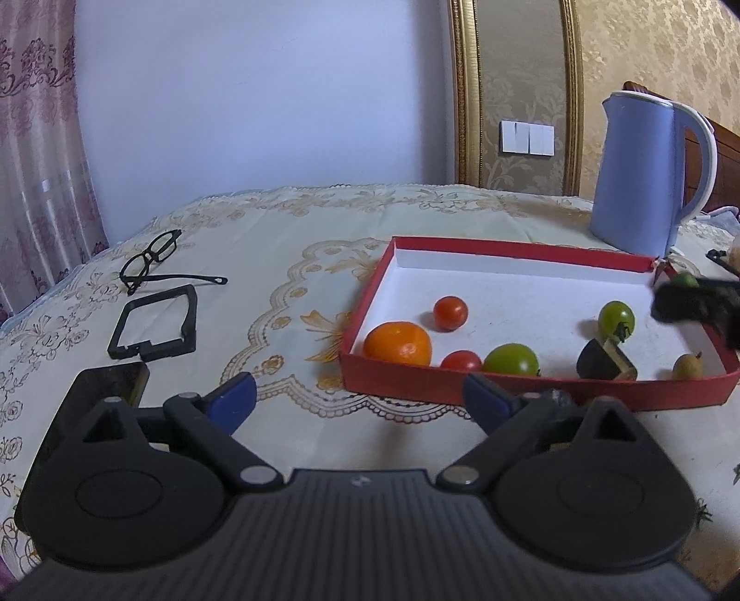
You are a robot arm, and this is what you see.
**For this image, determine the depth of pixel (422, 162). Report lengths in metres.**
I'd estimate 0.97 m.

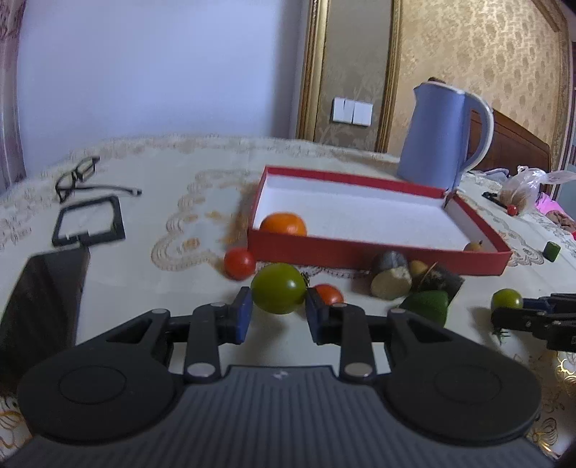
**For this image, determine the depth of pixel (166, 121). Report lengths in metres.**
I'd estimate 0.91 m.

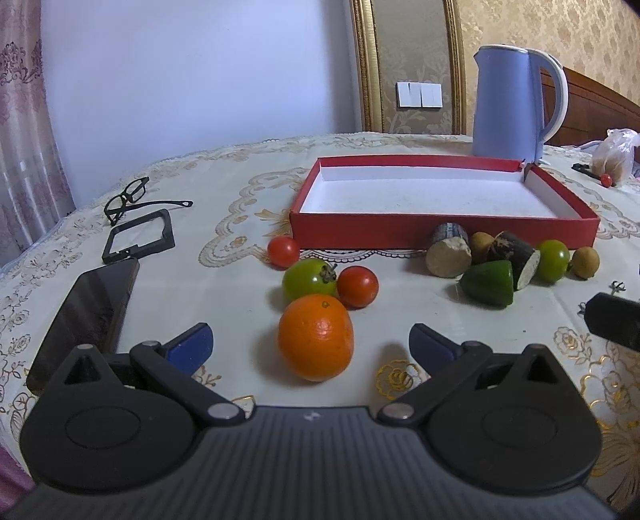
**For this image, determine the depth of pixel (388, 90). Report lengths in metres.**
I'd estimate 0.89 m.

